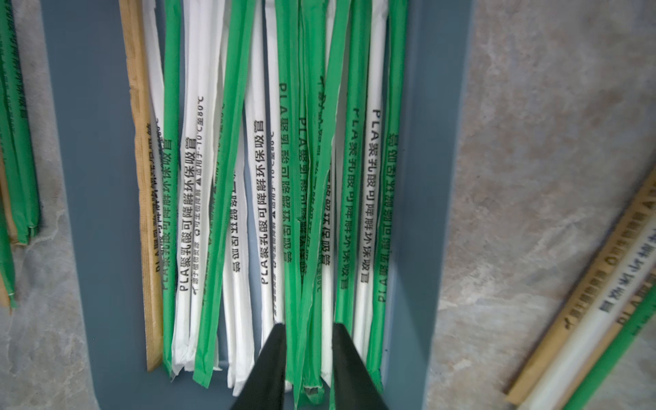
Is pixel 128,44 less than 2.3 inches away from where the picture was taken? -> Nope.
What is the depth value of the blue-grey storage box located at 99,212? Answer in inches. Roughly is fine. -> 5 inches or so.
Pixel 475,112 — depth? Answer in inches. Roughly is fine. -> The depth is 5 inches.
Where along the depth axis is pixel 476,365, counting from the camera? Answer in inches. Roughly is fine. -> I'd estimate 6 inches.
In terms of distance from the camera, does pixel 214,41 exceed pixel 482,387? -> Nope.
